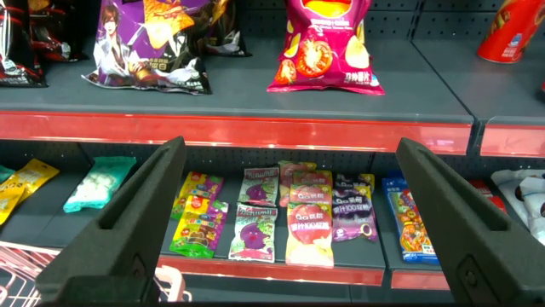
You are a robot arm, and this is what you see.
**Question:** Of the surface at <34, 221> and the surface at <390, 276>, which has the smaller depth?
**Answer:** The surface at <390, 276>

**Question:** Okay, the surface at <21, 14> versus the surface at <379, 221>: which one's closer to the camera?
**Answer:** The surface at <21, 14>

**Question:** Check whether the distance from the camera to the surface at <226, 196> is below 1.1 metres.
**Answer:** Yes

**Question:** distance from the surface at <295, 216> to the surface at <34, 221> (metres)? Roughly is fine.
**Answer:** 0.78 metres

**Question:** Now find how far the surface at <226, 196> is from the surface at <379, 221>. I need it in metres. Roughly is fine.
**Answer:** 0.42 metres

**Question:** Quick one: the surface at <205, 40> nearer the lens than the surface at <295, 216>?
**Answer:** Yes

